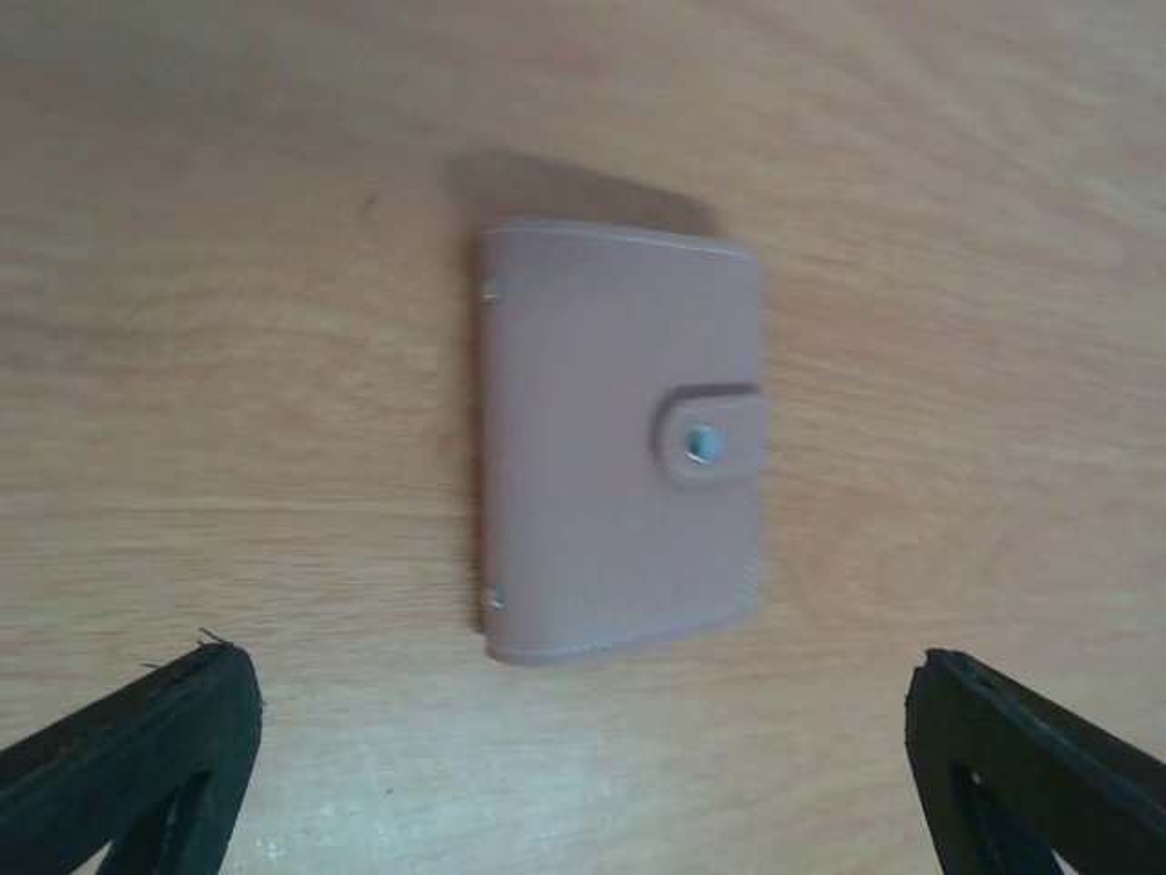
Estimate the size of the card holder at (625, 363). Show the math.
Real span ~ 10.4 cm
Edge pixels: (623, 228), (623, 648)
Span in pixels = 648 - 228 = 420 px
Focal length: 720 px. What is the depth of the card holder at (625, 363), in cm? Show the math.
Depth = focal length * real span / span in pixels = 720 * 10.4 / 420 = 17.8 cm
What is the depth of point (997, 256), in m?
0.269
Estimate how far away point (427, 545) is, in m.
0.175
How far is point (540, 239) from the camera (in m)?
0.165
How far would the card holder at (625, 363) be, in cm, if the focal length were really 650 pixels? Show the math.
Depth = focal length * real span / span in pixels = 650 * 10.4 / 420 = 16.1 cm
